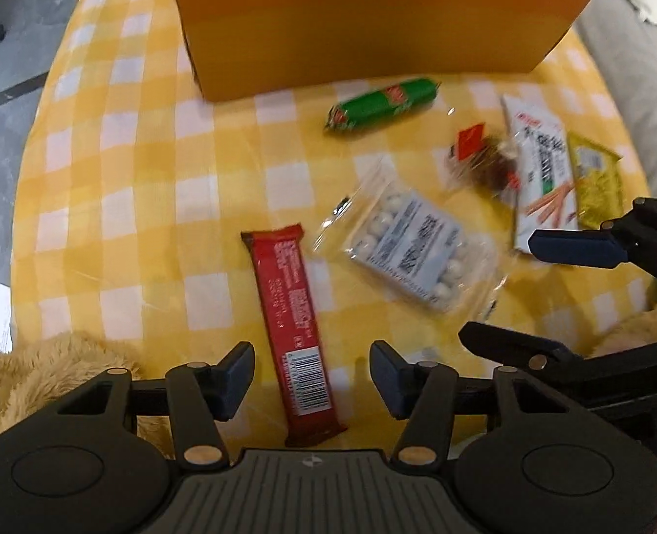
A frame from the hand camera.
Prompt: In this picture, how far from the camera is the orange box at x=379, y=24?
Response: Estimated at 19.0cm.

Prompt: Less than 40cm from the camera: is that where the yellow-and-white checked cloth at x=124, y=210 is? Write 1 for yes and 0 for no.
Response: 1

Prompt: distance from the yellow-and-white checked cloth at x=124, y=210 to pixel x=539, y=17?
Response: Best guess: 33.0cm.

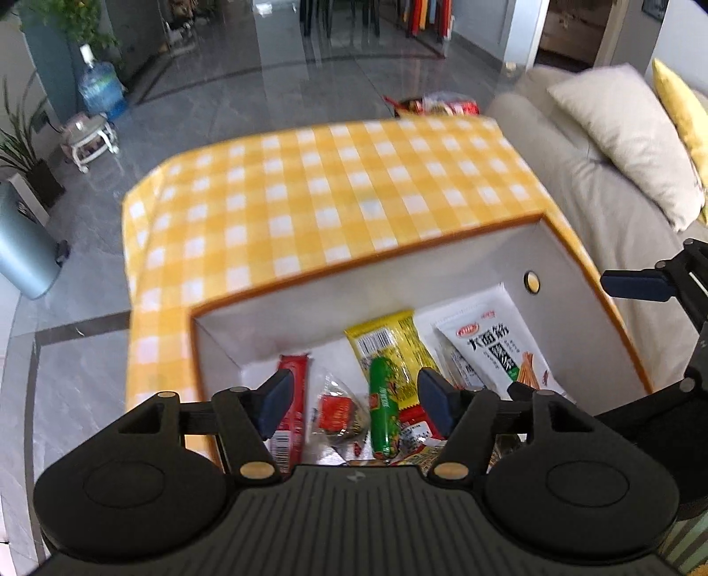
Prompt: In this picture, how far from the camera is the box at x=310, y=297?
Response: Estimated at 23.5cm.

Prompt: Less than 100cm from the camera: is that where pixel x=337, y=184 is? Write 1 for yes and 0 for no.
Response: 1

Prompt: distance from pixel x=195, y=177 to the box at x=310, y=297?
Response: Best guess: 34.4cm.

